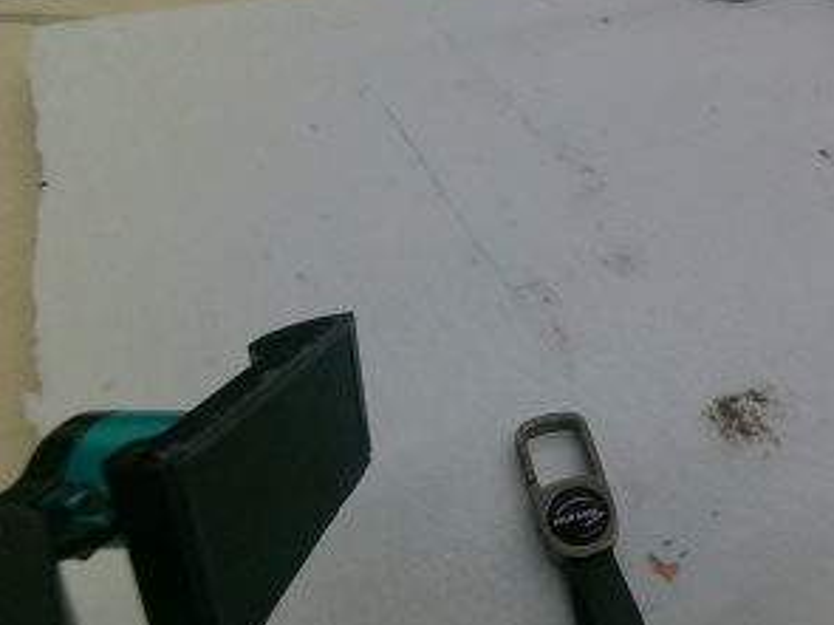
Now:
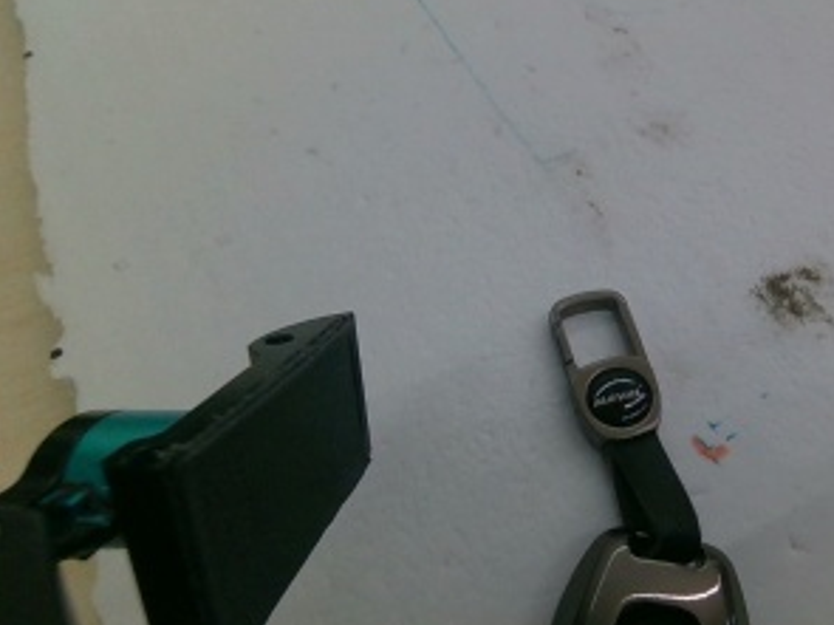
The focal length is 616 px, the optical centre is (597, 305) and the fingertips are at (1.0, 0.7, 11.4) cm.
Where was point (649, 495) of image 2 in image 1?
[603, 613]
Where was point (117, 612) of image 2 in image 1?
out of view
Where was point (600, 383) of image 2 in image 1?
[561, 502]
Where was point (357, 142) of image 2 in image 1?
[344, 269]
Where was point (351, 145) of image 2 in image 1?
[338, 271]
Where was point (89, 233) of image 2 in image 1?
[81, 352]
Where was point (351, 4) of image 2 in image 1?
[346, 142]
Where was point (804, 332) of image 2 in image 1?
[752, 451]
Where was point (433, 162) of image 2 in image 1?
[413, 288]
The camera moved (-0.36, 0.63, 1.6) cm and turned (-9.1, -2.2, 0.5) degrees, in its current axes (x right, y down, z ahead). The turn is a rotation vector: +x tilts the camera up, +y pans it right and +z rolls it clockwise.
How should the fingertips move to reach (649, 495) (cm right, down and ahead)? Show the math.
Same point in image 1: (603, 613)
Lens distortion: small
Corrected for the turn = (603, 613) rotated by (9.1, 2.2, -0.5) degrees = (628, 499)
Parallax in x = 628 - 649 = -21 px
Pixels from centre = 628 - 597 = 31 px
Depth = (focal length · move right - pixels from centre · move ahead) / parallax = (616 · (-0.36) - 31 · 1.6) / (-21) = (-221.76 - 49.6) / (-21) = -271.36 / (-21) = 12.9 cm
Right of the camera = (x - centre x) · depth / focal length = (649 - 597) · 12.9 / 616 = 1.1 cm
Down from the camera = (y - centre y) · depth / focal length = (495 - 305) · 12.9 / 616 = 4.0 cm
From the fingertips = (right, down, depth) - fingertips = (1.1, 4.0, 12.9) - (1.0, 0.7, 11.4) = (0.1, 3.3, 1.5) cm
Between the fingers? no
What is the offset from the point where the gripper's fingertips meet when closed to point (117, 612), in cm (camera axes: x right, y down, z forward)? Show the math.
Same point in image 1: out of view, so can't triangulate
Estimated depth ≈ 11.8 cm
Right of the camera = (x - centre x) · depth / focal length = (117 - 597) · 11.8 / 616 = -9.2 cm
Down from the camera = (y - centre y) · depth / focal length = (612 - 305) · 11.8 / 616 = 5.9 cm
From the fingertips = (right, down, depth) - fingertips = (-9.2, 5.9, 11.8) - (1.0, 0.7, 11.4) = (-10.2, 5.2, 0.4) cm
Between the fingers? no
